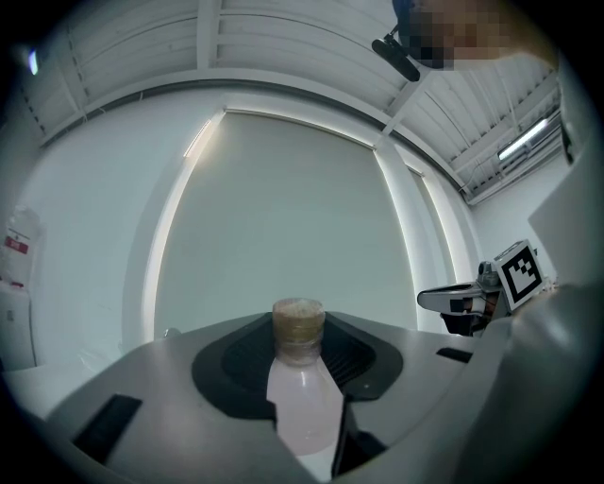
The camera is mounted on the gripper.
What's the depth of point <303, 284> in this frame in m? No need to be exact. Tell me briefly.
Around 0.64 metres.
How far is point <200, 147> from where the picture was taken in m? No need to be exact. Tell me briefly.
Looks like 0.70 metres.
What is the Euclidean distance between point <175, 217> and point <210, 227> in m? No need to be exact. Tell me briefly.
0.20 metres or so.
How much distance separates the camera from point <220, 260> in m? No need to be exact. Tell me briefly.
0.56 metres or so.
